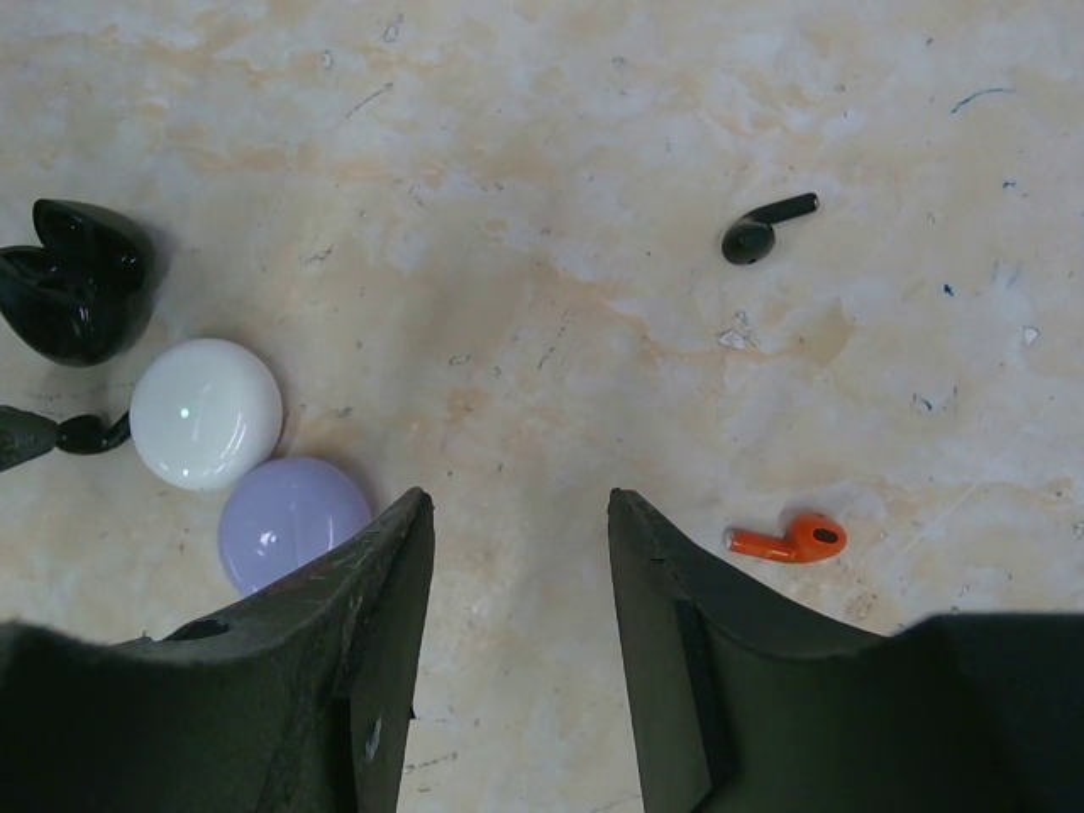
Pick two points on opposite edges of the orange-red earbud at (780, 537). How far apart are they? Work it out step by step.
Actual span: about 3.3 cm
Endpoints: (727, 537), (846, 537)
Span in pixels = 846 - 727 = 119 px
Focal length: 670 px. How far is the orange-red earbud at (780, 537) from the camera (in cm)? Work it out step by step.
Depth = focal length * actual span / span in pixels = 670 * 3.3 / 119 = 18.6 cm
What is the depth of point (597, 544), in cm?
20.6
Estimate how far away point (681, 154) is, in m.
0.208
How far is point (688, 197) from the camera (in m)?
0.207
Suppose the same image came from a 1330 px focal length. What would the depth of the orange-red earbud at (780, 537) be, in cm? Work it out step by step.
Depth = focal length * actual span / span in pixels = 1330 * 3.3 / 119 = 36.9 cm
